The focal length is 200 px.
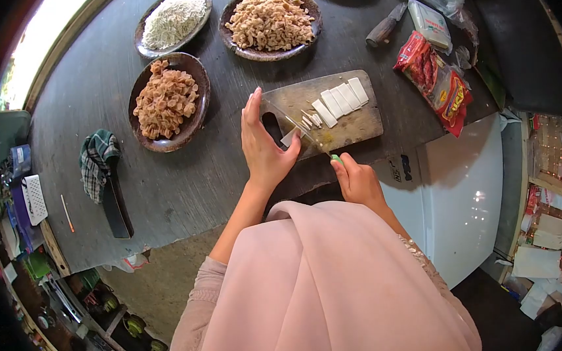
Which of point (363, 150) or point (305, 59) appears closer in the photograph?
point (305, 59)

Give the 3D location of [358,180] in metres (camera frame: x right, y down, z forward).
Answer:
(0.122, 0.008, 0.300)

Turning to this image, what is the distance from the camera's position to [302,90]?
1.070ft

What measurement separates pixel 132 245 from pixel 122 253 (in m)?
0.075

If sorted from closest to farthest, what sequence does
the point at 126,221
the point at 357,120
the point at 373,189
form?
the point at 373,189, the point at 357,120, the point at 126,221

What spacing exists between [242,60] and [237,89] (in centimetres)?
5.7

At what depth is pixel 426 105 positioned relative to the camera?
0.346 m

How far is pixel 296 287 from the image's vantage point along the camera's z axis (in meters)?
0.156

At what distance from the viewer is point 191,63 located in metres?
0.299

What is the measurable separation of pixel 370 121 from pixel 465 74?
1.374 feet

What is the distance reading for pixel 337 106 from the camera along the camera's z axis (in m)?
0.331

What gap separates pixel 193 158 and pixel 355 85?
1.082ft

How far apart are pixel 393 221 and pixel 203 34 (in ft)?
1.620

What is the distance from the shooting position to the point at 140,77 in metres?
0.297

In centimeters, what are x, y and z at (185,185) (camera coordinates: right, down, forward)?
(-19.1, 1.9, 37.0)

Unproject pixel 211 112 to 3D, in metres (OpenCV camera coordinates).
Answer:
(-0.130, -0.117, 0.344)

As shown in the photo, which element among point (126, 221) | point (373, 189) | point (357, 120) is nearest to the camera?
point (373, 189)

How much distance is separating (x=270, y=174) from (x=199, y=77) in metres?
0.218

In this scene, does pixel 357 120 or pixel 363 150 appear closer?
pixel 357 120

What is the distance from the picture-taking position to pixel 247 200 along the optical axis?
0.338 metres

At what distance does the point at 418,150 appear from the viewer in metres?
0.497

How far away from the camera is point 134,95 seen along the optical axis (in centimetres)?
30.3
